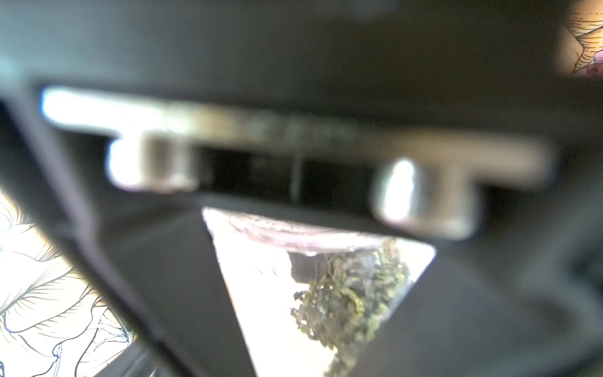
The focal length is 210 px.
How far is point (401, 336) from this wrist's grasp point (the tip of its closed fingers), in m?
0.043

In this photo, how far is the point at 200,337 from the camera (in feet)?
0.220

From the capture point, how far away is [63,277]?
0.290 m

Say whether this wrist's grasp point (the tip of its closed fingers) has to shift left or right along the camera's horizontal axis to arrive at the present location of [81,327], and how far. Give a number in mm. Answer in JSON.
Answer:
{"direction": "left", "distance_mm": 287}

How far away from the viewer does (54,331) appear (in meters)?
0.266

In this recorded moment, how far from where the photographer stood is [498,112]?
2.5cm

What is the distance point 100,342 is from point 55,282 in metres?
0.098

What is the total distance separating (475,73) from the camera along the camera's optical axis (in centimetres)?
2.5

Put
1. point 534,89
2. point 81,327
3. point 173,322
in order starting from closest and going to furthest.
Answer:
point 534,89 < point 173,322 < point 81,327

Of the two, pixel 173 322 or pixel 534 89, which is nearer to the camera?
pixel 534 89

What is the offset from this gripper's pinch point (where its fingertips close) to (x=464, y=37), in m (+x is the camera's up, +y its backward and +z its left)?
(0.067, 0.069, -0.021)

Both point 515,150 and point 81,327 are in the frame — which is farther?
point 81,327

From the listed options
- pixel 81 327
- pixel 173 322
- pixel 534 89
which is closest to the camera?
pixel 534 89

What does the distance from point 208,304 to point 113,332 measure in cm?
37.1

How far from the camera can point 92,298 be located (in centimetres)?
30.5

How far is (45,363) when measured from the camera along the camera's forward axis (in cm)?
25.1

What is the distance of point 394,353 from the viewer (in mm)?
76

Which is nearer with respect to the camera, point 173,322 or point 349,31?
point 349,31

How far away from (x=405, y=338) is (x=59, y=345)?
1.343 ft

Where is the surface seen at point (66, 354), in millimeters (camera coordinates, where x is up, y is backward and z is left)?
(-202, -265, 287)

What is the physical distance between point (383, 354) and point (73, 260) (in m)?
0.103

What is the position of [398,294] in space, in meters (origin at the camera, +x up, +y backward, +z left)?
(-0.118, -0.238, -0.116)

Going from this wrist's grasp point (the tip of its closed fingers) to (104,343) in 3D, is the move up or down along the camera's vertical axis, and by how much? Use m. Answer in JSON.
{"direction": "down", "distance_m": 0.160}

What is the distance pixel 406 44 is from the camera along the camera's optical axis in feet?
0.093

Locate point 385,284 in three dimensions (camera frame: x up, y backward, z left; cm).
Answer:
(-10.7, -23.7, -10.1)

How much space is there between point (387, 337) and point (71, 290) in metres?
0.411
